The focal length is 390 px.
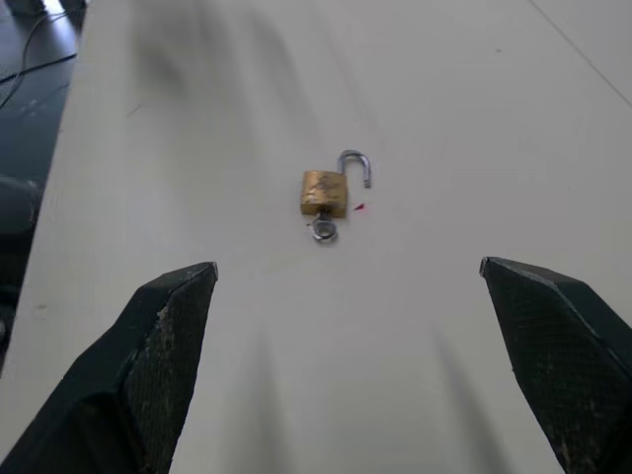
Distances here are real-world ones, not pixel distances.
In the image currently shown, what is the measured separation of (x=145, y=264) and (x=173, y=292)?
0.138 meters

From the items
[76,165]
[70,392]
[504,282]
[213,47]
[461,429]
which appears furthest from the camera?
[213,47]

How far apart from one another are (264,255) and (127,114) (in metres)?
0.147

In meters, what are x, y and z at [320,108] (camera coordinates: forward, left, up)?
(0.275, -0.006, 0.092)

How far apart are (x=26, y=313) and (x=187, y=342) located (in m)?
0.153

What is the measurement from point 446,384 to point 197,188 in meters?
0.169

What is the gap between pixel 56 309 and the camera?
18.8 cm

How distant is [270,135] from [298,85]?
5.8 cm

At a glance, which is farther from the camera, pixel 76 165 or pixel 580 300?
pixel 76 165

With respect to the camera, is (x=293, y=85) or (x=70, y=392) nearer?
(x=70, y=392)

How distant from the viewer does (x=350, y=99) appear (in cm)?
28.3

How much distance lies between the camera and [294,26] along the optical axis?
33.1 centimetres

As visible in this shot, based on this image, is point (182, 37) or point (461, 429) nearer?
point (461, 429)

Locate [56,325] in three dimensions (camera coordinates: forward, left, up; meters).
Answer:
(0.184, 0.122, -0.042)

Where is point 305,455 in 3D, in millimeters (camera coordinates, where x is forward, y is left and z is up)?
(157, 2, -88)

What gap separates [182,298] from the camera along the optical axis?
80 millimetres

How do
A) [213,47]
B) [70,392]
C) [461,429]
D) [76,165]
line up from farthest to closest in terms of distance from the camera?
[213,47]
[76,165]
[461,429]
[70,392]

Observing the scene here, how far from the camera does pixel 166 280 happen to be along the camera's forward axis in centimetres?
8.5

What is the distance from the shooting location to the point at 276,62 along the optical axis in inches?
11.88

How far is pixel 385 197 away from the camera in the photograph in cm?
23.4

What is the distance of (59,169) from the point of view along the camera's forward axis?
0.233 m

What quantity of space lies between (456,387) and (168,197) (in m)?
0.182

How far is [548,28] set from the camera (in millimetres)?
365
